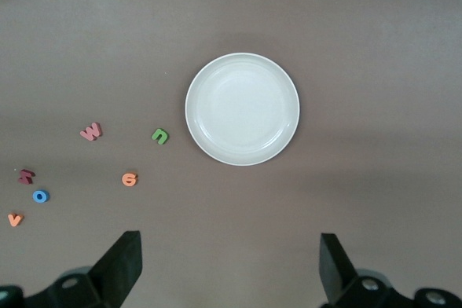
[request] The beige plate at (242, 109) within 98 centimeters of the fingers' ends?
a. No
b. Yes
[reply] b.
